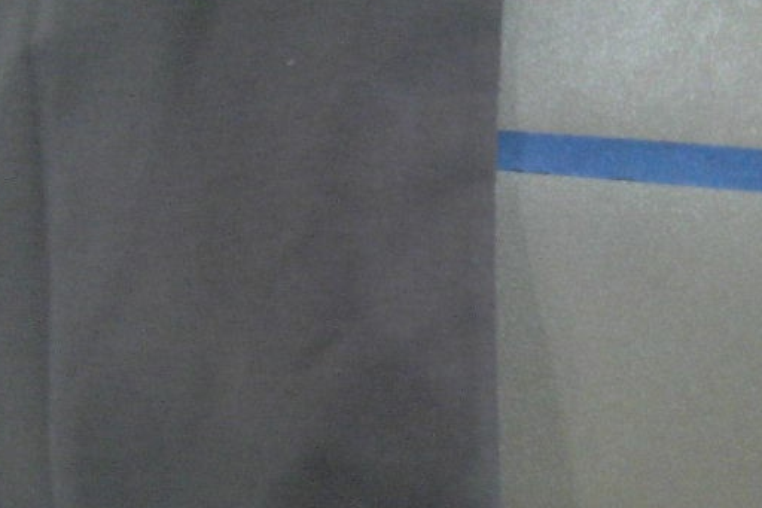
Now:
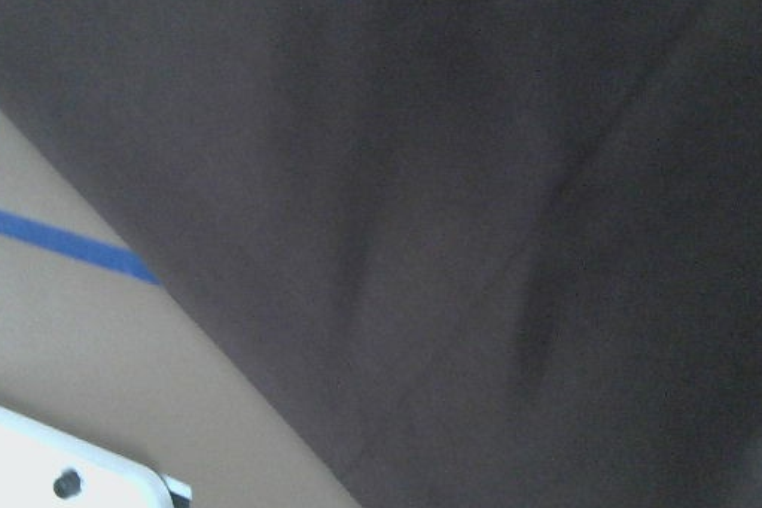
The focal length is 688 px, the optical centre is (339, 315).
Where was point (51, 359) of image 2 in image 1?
out of view
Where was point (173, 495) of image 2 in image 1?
out of view
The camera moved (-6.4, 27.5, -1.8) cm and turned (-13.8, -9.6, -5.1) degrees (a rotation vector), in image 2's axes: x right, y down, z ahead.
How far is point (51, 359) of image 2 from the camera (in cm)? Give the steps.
In image 1: out of view, so can't triangulate
Depth: about 26.8 cm
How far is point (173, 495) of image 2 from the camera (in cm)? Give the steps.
In image 1: out of view, so can't triangulate
Depth: about 26.1 cm
